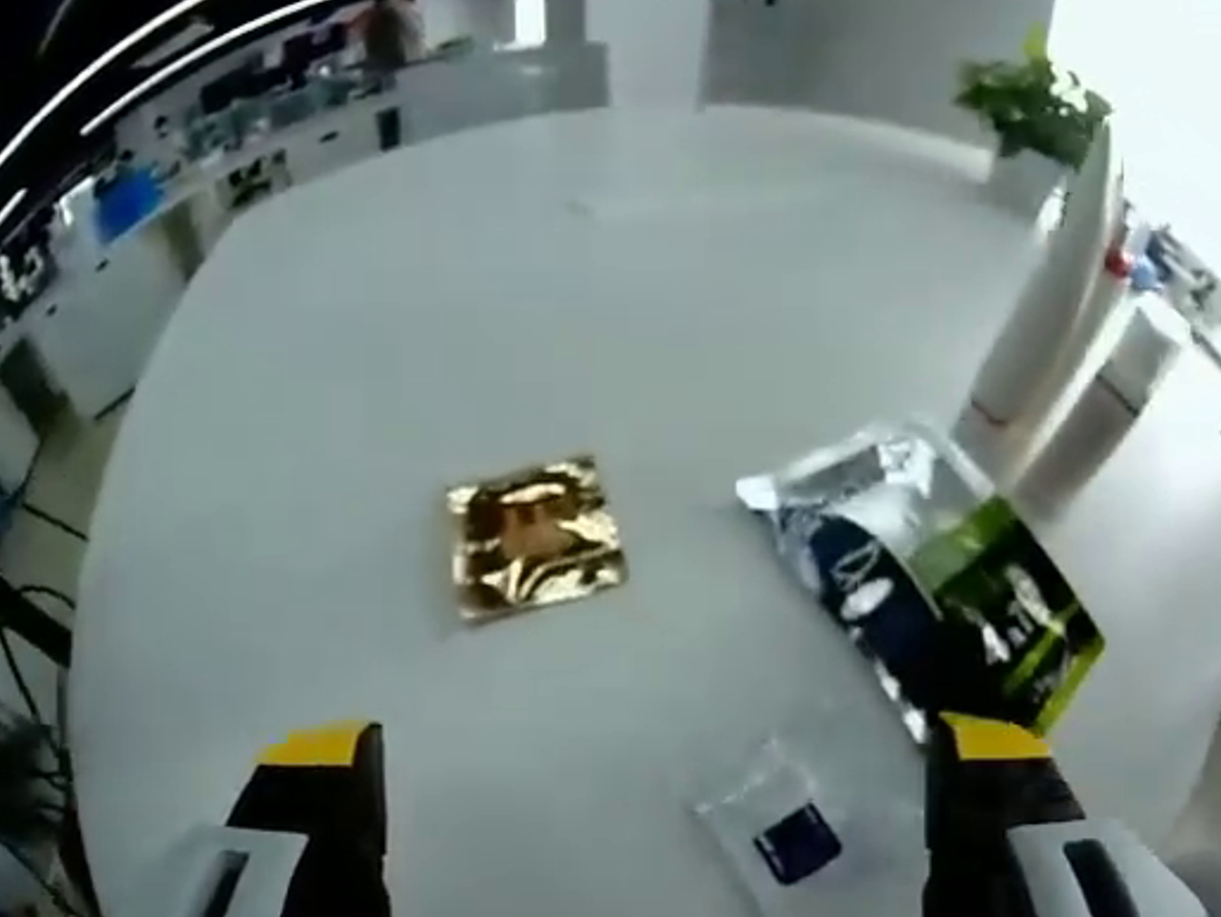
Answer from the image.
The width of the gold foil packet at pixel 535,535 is 6.3 centimeters.
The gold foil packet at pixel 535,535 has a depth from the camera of 19.0 centimeters.
